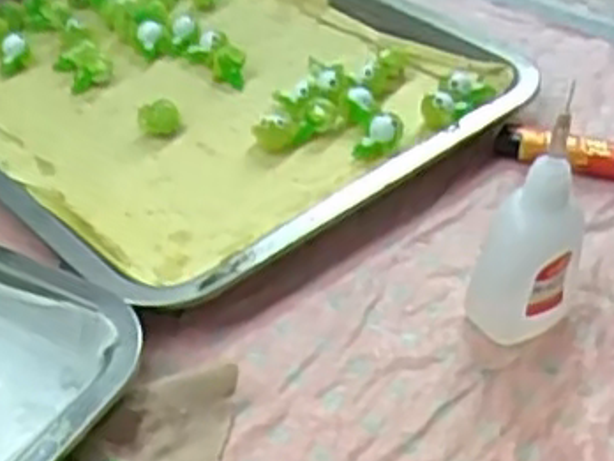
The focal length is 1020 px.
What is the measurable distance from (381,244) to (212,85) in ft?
0.503

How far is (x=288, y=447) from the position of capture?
380mm

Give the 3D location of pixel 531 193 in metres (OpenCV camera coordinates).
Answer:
(0.081, -0.013, 0.376)

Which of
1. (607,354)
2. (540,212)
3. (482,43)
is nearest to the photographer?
(540,212)

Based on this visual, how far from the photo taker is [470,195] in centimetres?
48.2

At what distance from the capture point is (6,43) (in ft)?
1.871

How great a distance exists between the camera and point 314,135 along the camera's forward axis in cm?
51.4

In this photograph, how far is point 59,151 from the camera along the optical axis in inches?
20.26

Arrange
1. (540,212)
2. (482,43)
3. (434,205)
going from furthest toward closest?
1. (482,43)
2. (434,205)
3. (540,212)

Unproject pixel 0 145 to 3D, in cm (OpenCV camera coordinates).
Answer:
(-15.9, -4.4, 51.7)

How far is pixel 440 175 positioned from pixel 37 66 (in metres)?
0.245

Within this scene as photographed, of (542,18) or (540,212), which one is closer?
(540,212)

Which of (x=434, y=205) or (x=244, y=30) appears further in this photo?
(x=244, y=30)

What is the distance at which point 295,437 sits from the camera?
383 millimetres

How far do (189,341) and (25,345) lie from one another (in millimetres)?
67

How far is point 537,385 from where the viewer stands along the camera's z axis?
1.317 feet

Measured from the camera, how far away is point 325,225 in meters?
0.447

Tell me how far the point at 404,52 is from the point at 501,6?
86 millimetres

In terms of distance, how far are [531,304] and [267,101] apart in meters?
0.195

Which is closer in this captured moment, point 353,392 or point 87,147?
point 353,392

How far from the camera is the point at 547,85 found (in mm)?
546

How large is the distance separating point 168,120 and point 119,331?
164mm

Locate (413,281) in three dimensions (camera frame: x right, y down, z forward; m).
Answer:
(0.046, 0.022, 0.445)
